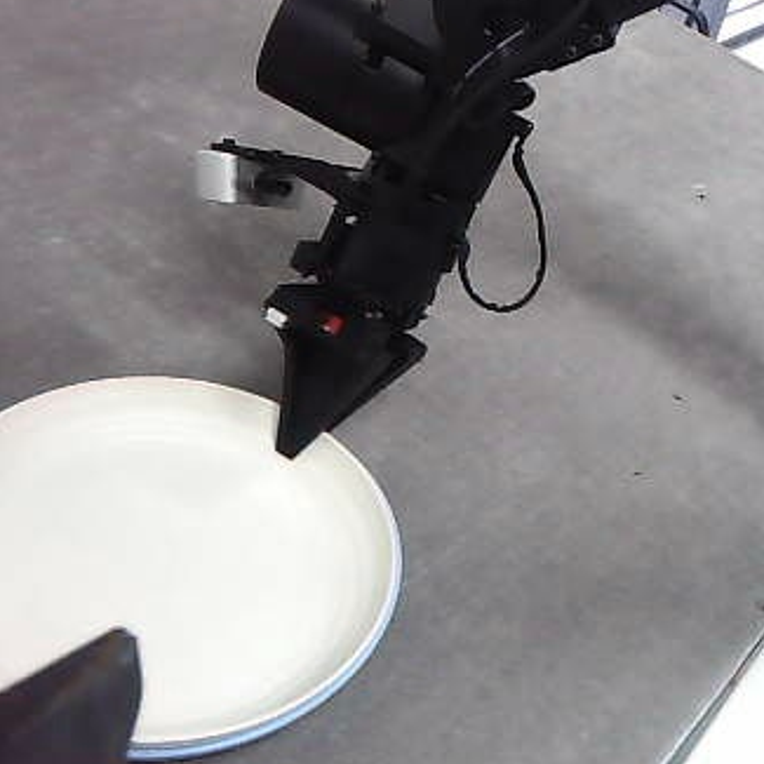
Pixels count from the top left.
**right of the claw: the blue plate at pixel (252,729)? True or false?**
False.

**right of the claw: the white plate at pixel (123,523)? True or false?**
False.

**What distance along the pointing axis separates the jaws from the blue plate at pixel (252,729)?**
Roughly 10.1 inches.

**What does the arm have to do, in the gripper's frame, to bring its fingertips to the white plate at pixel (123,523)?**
7.7 inches left, 6.3 inches down and 13.6 inches forward.

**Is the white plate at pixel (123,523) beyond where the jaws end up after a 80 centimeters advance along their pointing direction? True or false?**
False.

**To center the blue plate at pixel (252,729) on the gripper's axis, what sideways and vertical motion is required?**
4.7 inches left and 8.3 inches down.

